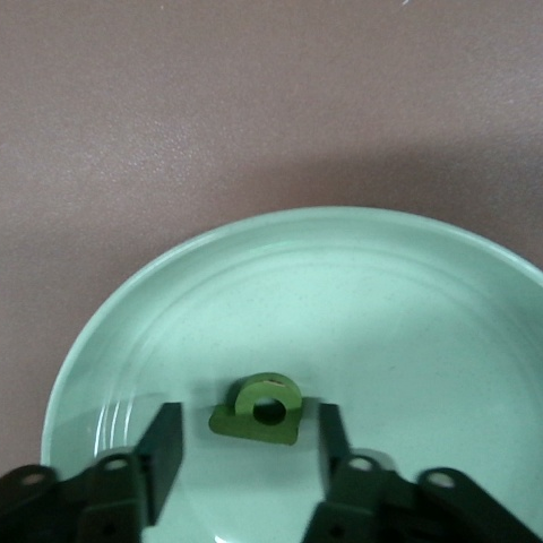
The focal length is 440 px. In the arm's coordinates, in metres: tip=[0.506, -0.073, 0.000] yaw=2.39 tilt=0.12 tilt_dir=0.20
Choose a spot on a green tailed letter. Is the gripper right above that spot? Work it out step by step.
Green tailed letter: pixel (259, 408)
Going straight down, the gripper lands at: (249, 438)
Gap right in the picture: about 0.004 m
Gap up in the picture: about 0.015 m
Picture right, in the arm's axes = (cos(yaw), sin(yaw)) = (cos(2.39), sin(2.39)) = (-0.731, 0.683)
Picture up, in the arm's axes = (-sin(yaw), cos(yaw)) = (-0.683, -0.731)
Move = gap right * picture right + gap up * picture up = 0.004 * (-0.731, 0.683) + 0.015 * (-0.683, -0.731) = (-0.013, -0.008) m
Target = tip + move = (0.506, -0.073) + (-0.013, -0.008) = (0.493, -0.081) m
Distance to move = sqrt((-0.013)^2 + (-0.008)^2) = 0.015 m
Lined up (within 0.02 m)? 0.015 < 0.02, so yes
